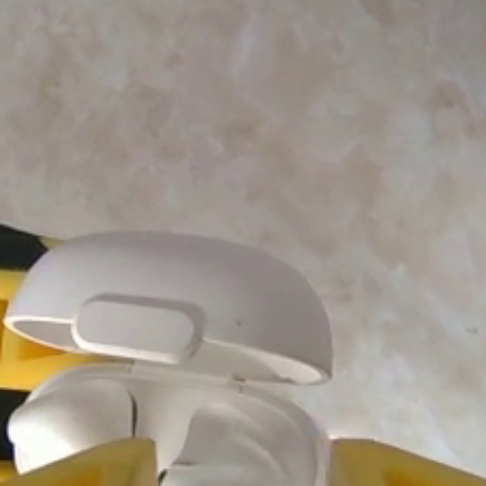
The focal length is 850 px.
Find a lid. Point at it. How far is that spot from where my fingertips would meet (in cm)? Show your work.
Where the fingertips would meet: pixel (243, 479), depth ≈ 9.3 cm
Lid: pixel (210, 307), depth ≈ 11.4 cm
Forward = object depth − fingertip depth = 11.4 − 9.3 = 2.1 cm
Right of the fingertips ≈ -0.4 cm
Down from the fingertips ≈ -1.6 cm
Distance = √(forward² + right² + down²) = √(2.1² + (-0.4)² + (-1.6)²) = 2.7 cm
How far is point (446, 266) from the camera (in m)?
0.398
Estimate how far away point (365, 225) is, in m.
0.423
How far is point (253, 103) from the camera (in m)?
0.471
